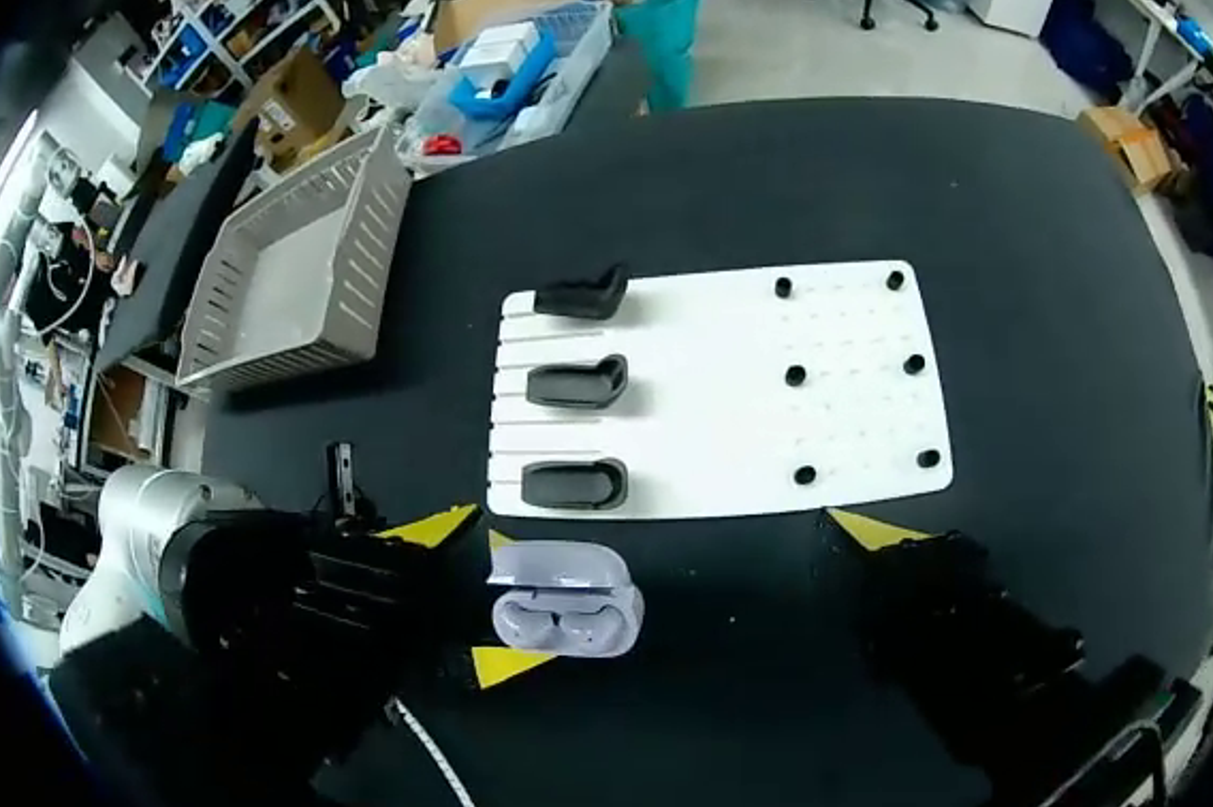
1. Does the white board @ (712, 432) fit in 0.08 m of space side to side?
no
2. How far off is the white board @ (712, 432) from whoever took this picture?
26.6 cm
